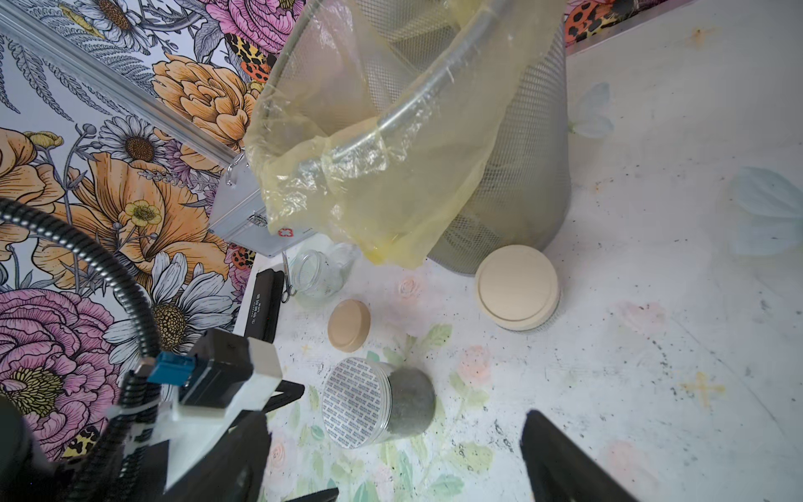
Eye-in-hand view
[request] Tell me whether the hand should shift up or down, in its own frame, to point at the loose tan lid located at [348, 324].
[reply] To aim directly at the loose tan lid located at [348, 324], the end effector must shift, in its own frame, down.
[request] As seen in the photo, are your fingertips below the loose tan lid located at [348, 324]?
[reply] Yes.
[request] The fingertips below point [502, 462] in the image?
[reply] No.
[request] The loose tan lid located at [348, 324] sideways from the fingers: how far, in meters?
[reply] For the loose tan lid located at [348, 324]: 0.080m to the left.
